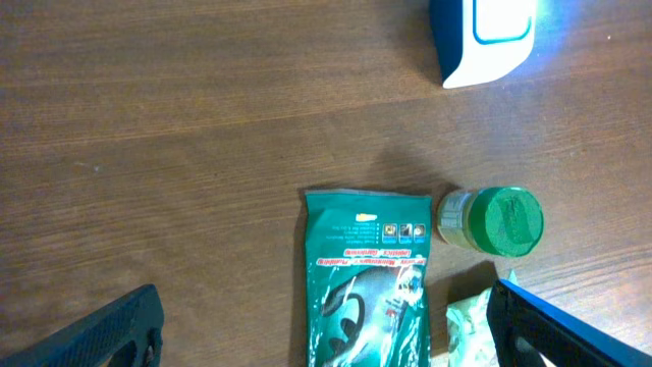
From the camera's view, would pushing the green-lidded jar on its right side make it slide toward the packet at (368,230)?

yes

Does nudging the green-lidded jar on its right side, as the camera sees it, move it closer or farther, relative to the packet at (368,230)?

closer

